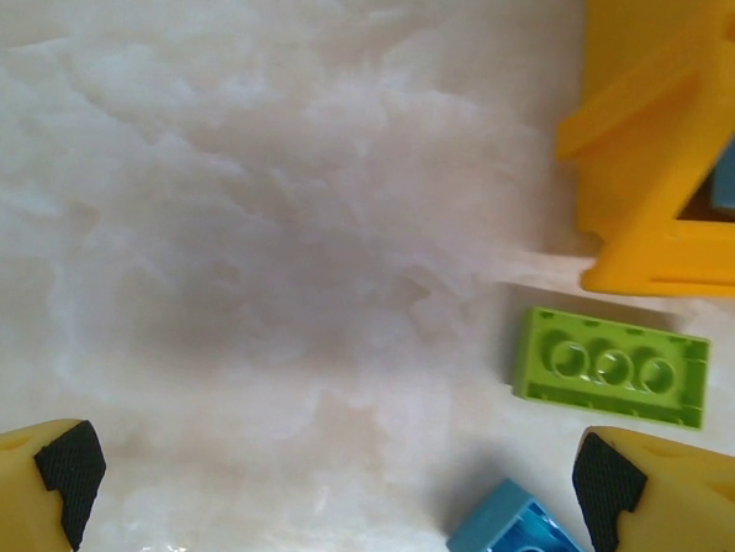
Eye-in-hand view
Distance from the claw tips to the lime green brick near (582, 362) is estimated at eleven centimetres.
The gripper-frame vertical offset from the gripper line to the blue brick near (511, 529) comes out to seven centimetres down.
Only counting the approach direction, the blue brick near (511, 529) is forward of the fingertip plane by three centimetres.
